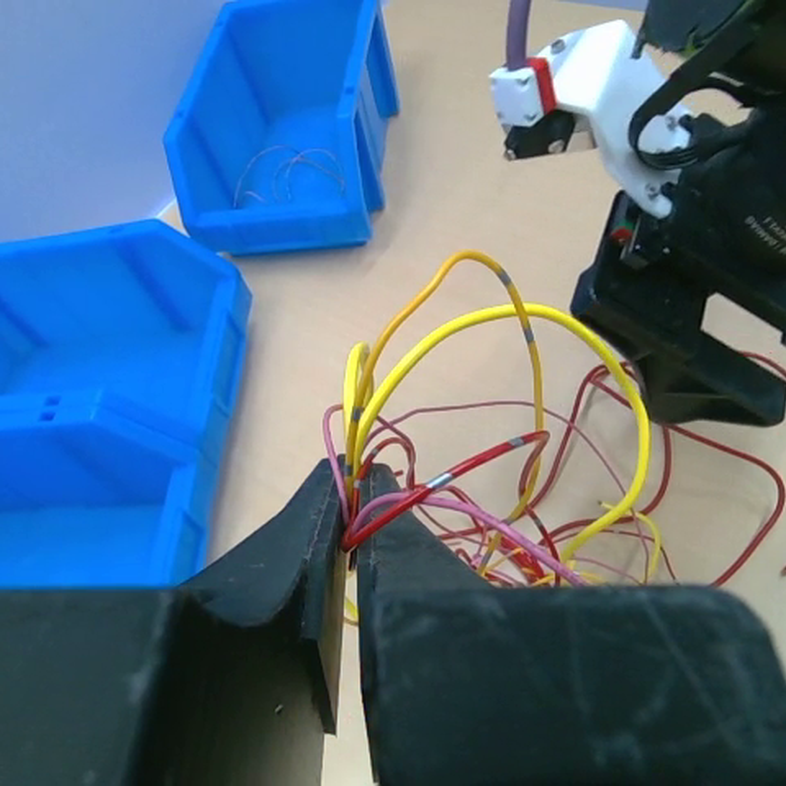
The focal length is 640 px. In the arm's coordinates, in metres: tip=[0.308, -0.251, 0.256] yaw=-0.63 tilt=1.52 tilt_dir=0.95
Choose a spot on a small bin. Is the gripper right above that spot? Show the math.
Small bin: at (58, 492)
Spot straight below the gripper: (356, 471)
Offset right in the picture: about -0.268 m
Offset up in the picture: about 0.131 m (measured parallel to the ground, though from here the point appears below the landing spot)
Picture right, in the arm's axes = (cos(yaw), sin(yaw)) = (cos(-0.63), sin(-0.63)) = (0.808, -0.589)
Picture up, in the arm's axes = (-sin(yaw), cos(yaw)) = (0.589, 0.808)
Move = offset right * picture right + offset up * picture up = -0.268 * (0.808, -0.589) + 0.131 * (0.589, 0.808) = (-0.139, 0.264) m
Goal = tip + move = (0.308, -0.251) + (-0.139, 0.264) = (0.169, 0.013) m
Length of the move = sqrt((-0.139)^2 + 0.264^2) = 0.298 m
Lined up (within 0.02 m)? 0.298 >= 0.02, so no
